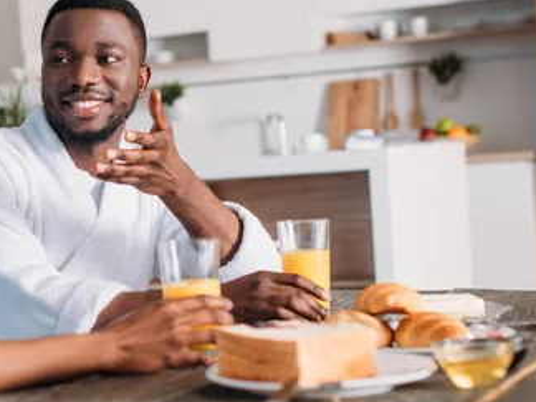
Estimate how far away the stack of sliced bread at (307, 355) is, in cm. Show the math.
Endpoints: (215, 357), (376, 354)
True size ~ 16.4 cm
Size in pixels = sqrt((376 - 215)**2 + (357 - 354)**2) = 161 px
Focal length ~ 1210 px
Distance from the camera = focal length * true size / size in pixels = 1210 * 16.4 / 161 = 123.3 cm
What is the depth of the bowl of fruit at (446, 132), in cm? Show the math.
Endpoints: (422, 127), (481, 136)
True size ~ 26.7 cm
Size in pixels = sqrt((481 - 422)**2 + (136 - 127)**2) = 60 px
Distance from the camera = focal length * true size / size in pixels = 1210 * 26.7 / 60 = 538.5 cm
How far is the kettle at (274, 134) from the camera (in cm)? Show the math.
Endpoints: (271, 114), (277, 155)
True size ~ 20.3 cm
Size in pixels = sqrt((277 - 271)**2 + (155 - 114)**2) = 41 px
Distance from the camera = focal length * true size / size in pixels = 1210 * 20.3 / 41 = 599.1 cm
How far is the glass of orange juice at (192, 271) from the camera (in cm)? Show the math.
Endpoints: (158, 267), (219, 267)
True size ~ 7.7 cm
Size in pixels = 219 - 158 = 61 px
Distance from the camera = focal length * true size / size in pixels = 1210 * 7.7 / 61 = 152.7 cm
